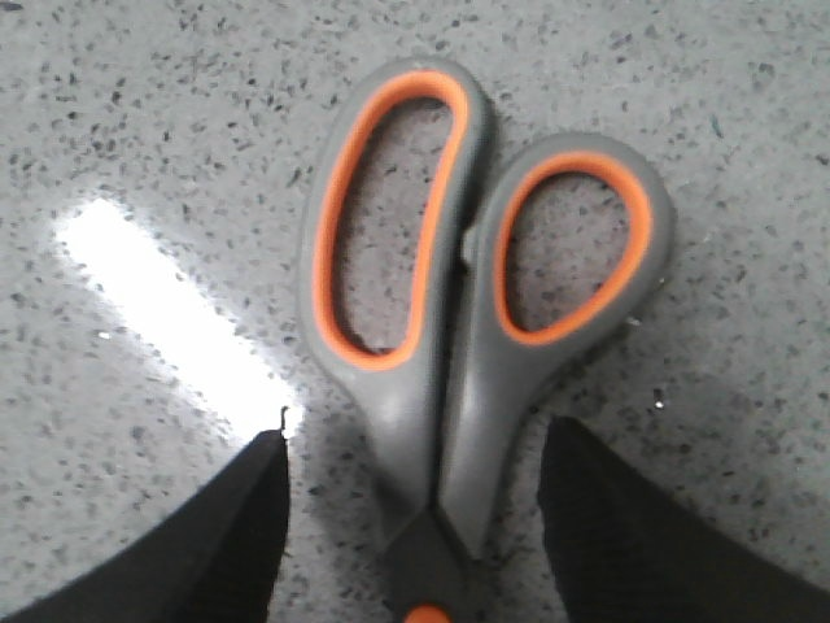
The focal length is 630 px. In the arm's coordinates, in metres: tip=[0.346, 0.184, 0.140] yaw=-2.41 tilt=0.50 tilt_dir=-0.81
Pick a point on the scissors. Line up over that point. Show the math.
Scissors: pixel (442, 421)
Spot straight below the gripper: (424, 460)
Offset right in the image ≈ 0.005 m
Offset up in the image ≈ 0.008 m
Image right, in the arm's axes = (cos(yaw), sin(yaw)) = (cos(-2.41), sin(-2.41)) = (-0.744, -0.668)
Image up, in the arm's axes = (-sin(yaw), cos(yaw)) = (0.668, -0.744)
Move = offset right · image right + offset up · image up = 0.005 · (-0.744, -0.668) + 0.008 · (0.668, -0.744) = (0.002, -0.009) m
Target = tip + move = (0.346, 0.184) + (0.002, -0.009) = (0.348, 0.175) m
Distance to move = √(0.002² + (-0.009)²) = 0.009 m
Already lined up (within 0.02 m)? 0.009 < 0.02, so yes
